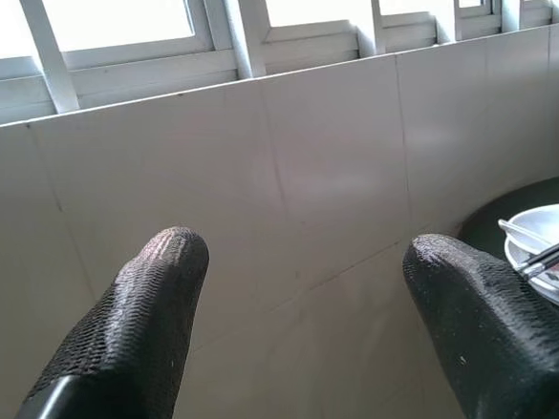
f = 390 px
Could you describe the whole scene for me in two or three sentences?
A pale wall of large, smooth tiles fills most of the view, with light-framed windows and upright bars running along the top. Two black gripper fingers with a rough, mesh-like surface point in from the bottom. At the right edge, a white bowl with utensils in it sits in front of a dark, rounded object.
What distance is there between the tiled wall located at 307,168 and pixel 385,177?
The distance from the tiled wall located at 307,168 to pixel 385,177 is 5.0 in.
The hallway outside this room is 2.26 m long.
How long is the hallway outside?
2.26 m long
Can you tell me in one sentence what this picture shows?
Two dark, textured gripper fingers reach toward a pale tiled wall below a row of windows, with a white bowl partly visible at the right.
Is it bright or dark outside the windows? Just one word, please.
Bright
